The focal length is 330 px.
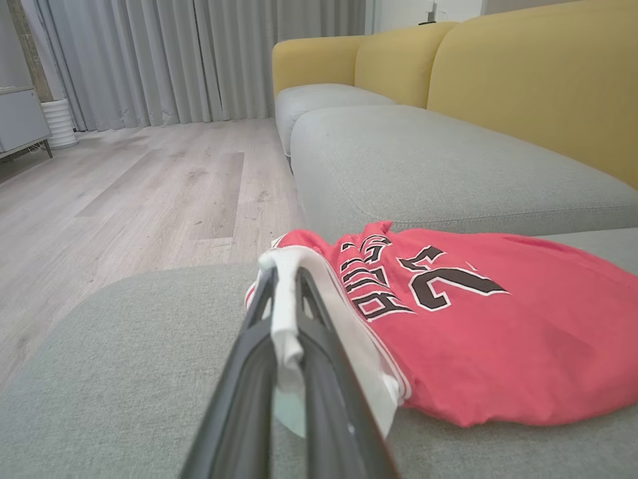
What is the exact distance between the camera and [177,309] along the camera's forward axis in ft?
0.943

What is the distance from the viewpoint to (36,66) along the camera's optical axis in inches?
88.57

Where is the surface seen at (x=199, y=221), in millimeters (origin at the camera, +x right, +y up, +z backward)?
(-482, 72, -1273)

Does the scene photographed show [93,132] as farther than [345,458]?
Yes

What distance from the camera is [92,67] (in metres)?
2.863

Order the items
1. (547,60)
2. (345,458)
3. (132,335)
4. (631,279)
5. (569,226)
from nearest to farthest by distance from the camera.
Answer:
(345,458), (132,335), (631,279), (569,226), (547,60)

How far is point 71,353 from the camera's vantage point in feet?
0.812

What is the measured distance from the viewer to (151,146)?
243.5 cm

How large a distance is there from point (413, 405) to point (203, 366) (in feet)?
0.468

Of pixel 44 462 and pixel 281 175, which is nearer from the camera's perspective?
pixel 44 462

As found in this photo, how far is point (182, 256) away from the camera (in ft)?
3.435

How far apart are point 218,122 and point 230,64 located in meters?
0.550

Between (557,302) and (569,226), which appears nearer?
(557,302)

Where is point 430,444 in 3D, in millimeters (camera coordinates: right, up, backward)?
(61, -112, -176)

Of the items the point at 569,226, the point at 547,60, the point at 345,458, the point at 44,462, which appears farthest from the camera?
the point at 547,60

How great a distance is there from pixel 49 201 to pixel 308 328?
6.427ft

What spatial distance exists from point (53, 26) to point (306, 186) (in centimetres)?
335.9

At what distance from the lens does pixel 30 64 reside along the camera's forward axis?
2225 mm

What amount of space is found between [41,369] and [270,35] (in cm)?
349.9

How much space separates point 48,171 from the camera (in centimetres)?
192.0

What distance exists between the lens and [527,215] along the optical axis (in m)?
0.548

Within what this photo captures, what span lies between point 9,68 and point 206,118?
5.270ft

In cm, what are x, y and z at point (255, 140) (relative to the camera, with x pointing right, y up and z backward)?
(-49.2, 76.1, -249.2)
